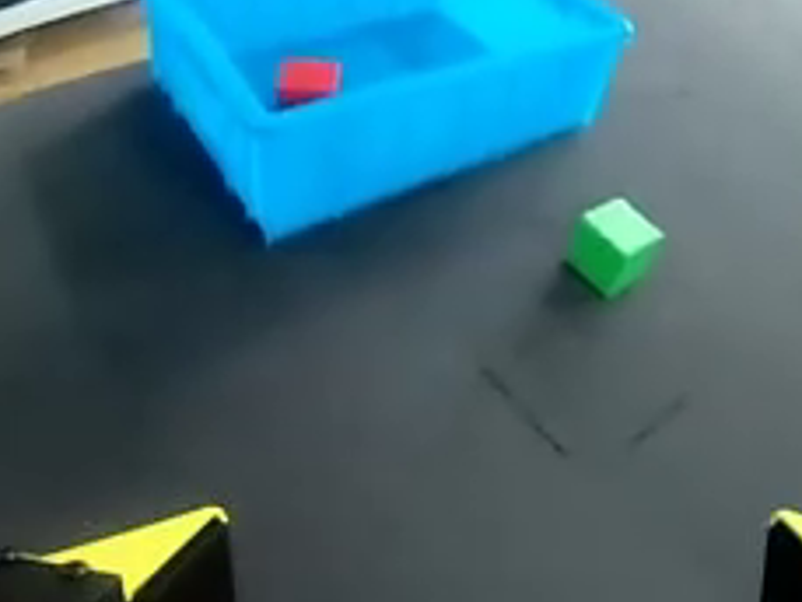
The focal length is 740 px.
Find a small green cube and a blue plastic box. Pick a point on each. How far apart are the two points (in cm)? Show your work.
Small green cube: pixel (614, 246), depth ≈ 32.8 cm
Blue plastic box: pixel (506, 89), depth ≈ 36.2 cm
Offset in the image plane ≈ 9.2 cm
Depth offset = 36.2 − 32.8 = 3.4 cm
Distance = √(offset in the image plane² + depth offset²) = √(9.2² + 3.4²) = 9.8 cm
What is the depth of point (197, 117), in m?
0.340
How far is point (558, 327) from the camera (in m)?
0.325
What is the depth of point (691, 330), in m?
0.339
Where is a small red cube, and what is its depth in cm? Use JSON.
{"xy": [309, 78], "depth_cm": 36.1}
